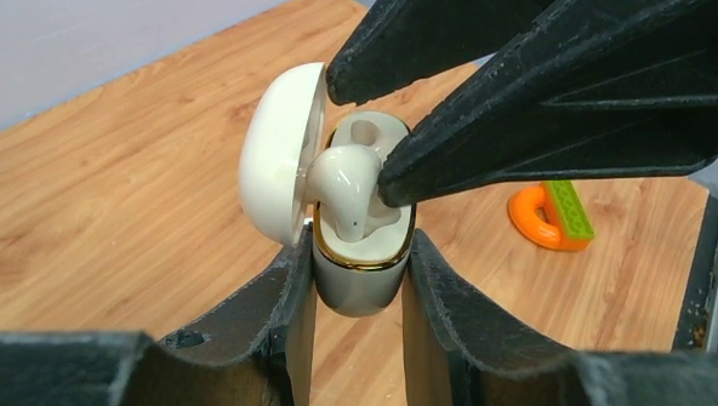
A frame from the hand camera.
**The point at [665, 349] is how far from the camera? Answer in inches. Reply in plain English.**
I'd estimate 21 in.

**The point at [320, 204] is how far from the camera? Answer in inches. Reply in plain English.**
About 4 in.

**How far into the scene is the point at [119, 282], counting from the camera? Answer in inches. Reply in plain English.**
19 in.

**Is the point at [16, 204] nearer than 10 in to the camera or not? Reply YES or NO.**
NO

**From the camera, how far is the point at [87, 195]? Answer in inches. Reply in plain English.**
Its depth is about 21 in.

**Based on this photo, what's the distance between the point at [16, 204] and the point at [320, 204]? Answer in inches. Reply in plain English.**
The distance is about 20 in.

